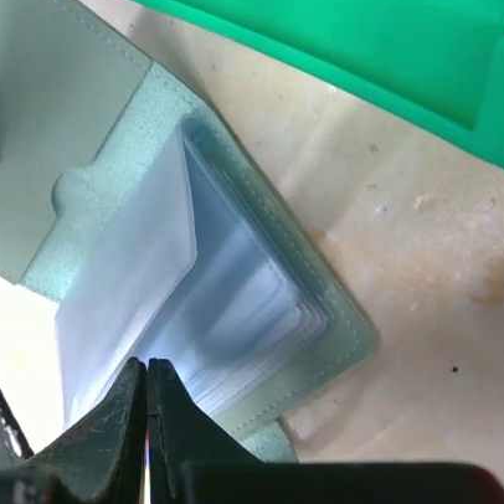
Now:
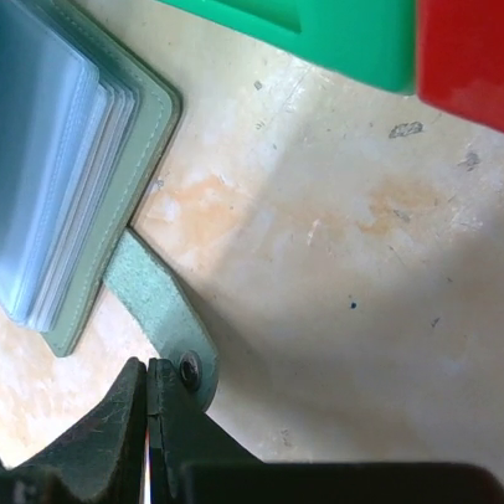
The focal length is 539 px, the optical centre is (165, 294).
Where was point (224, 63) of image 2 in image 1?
[337, 123]
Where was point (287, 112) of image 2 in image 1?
[402, 178]
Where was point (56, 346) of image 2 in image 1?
hidden
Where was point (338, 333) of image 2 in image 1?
[435, 394]
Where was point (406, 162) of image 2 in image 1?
out of view
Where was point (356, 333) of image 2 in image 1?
[456, 396]
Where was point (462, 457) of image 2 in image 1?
out of view
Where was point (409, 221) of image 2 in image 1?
out of view
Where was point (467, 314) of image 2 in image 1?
out of view
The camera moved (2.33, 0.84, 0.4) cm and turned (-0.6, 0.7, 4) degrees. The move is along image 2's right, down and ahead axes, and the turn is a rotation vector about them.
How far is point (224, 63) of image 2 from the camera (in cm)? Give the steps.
In image 1: (337, 123)
Lens distortion: small
With the camera's turn undone = (337, 123) rotated by (0.6, -0.7, -4) degrees = (318, 106)
Disparity in x = 318 - 224 = 94 px
Pixels from centre = 318 - 165 = 153 px
Depth = (focal length * move right - pixels from centre * move ahead) / disparity = (539 * 2.33 - 153 * 0.4) / 94 = (1255.87 - 61.2) / 94 = 1194.67 / 94 = 12.7 cm
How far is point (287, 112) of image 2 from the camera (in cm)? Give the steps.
In image 1: (402, 178)
Lens distortion: small
With the camera's turn undone = (402, 178) rotated by (0.6, -0.7, -4) degrees = (386, 157)
Disparity in x = 386 - 287 = 99 px
Pixels from centre = 386 - 165 = 221 px
Depth = (focal length * move right - pixels from centre * move ahead) / disparity = (539 * 2.33 - 221 * 0.4) / 99 = (1255.87 - 88.4) / 99 = 1167.47 / 99 = 11.8 cm
